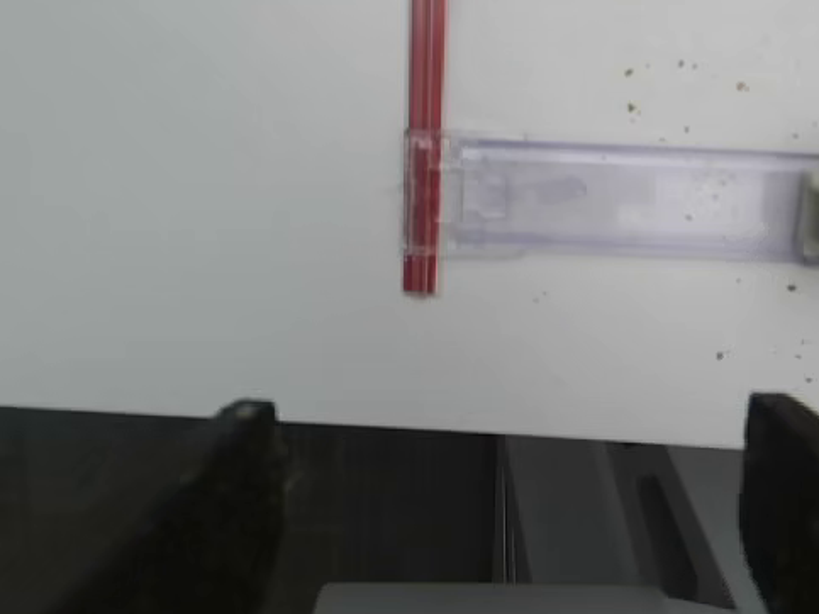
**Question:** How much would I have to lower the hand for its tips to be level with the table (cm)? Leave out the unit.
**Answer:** 14.5

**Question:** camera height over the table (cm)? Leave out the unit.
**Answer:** 25.7

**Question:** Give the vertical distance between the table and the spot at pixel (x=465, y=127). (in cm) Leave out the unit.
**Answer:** 0.0

